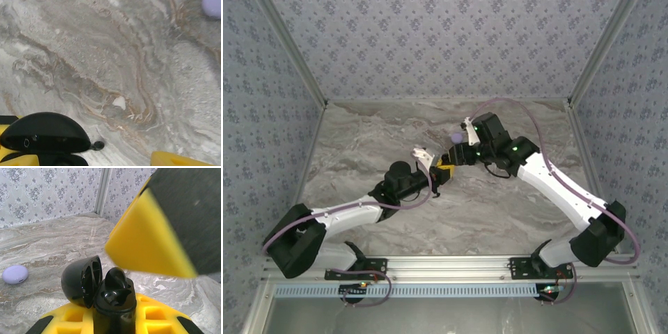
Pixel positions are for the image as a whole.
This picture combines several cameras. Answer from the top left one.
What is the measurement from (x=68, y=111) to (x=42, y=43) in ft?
0.468

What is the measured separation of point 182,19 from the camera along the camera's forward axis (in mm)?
341

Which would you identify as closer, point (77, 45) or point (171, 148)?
point (171, 148)

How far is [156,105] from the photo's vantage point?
0.323 metres

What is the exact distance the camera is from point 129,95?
337 mm

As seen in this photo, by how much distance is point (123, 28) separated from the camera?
0.366 m

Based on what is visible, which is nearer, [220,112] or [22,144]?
[22,144]

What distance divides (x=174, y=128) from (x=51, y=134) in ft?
0.775

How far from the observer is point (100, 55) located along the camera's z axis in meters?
0.366

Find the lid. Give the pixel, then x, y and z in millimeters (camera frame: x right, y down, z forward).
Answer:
(46, 133), at (-31, 25, 106)

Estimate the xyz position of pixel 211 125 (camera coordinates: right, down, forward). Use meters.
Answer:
(0.130, 0.055, 0.298)

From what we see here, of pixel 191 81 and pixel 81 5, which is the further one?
pixel 81 5

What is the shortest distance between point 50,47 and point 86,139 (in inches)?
12.47

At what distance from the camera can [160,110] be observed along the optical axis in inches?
12.59

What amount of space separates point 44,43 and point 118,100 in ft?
0.584

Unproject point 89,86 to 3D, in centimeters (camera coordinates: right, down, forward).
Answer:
(-3.4, 0.6, 35.8)

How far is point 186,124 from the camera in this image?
12.05 inches

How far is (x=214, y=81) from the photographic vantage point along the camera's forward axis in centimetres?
30.9
